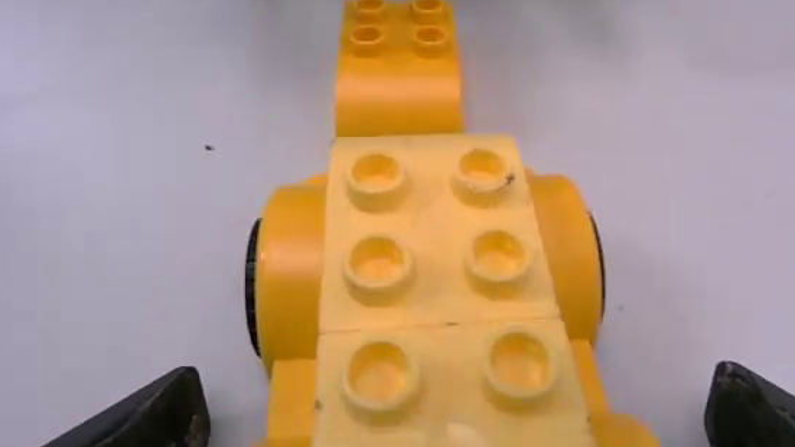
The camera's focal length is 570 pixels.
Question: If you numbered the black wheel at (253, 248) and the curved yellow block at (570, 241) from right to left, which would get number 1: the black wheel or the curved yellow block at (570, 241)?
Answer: the curved yellow block

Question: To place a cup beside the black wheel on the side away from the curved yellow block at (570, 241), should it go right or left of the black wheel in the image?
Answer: left

